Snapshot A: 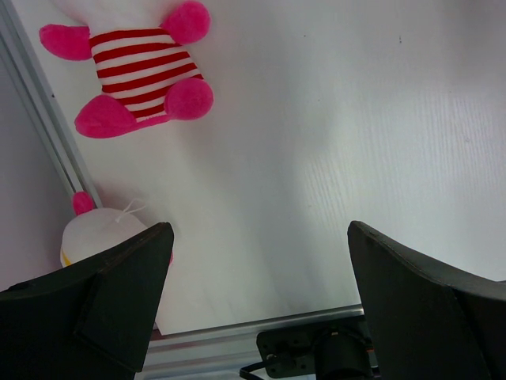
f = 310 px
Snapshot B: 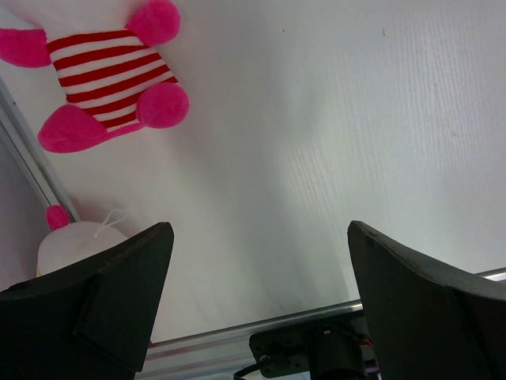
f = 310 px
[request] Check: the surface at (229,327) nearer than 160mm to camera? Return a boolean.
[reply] false
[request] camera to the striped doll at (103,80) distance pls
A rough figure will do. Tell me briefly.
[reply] Approximately 227mm.
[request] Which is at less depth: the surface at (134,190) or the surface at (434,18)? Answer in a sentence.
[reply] The nearer one is the surface at (434,18).
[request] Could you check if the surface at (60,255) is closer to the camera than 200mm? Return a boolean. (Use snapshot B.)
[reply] false
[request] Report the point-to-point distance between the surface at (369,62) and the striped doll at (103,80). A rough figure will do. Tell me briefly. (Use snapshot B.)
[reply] Around 220mm.
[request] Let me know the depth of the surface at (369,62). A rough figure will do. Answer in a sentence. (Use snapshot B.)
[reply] I'd say 272mm.
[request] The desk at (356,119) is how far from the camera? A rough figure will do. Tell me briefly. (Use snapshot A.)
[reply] 302mm or so.
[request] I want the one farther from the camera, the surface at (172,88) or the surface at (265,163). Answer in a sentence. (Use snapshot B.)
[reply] The farther one is the surface at (265,163).
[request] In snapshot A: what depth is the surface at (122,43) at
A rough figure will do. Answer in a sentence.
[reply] The surface at (122,43) sits about 239mm away.
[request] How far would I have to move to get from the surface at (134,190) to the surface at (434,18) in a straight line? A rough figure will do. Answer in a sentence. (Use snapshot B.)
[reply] I get 324mm.
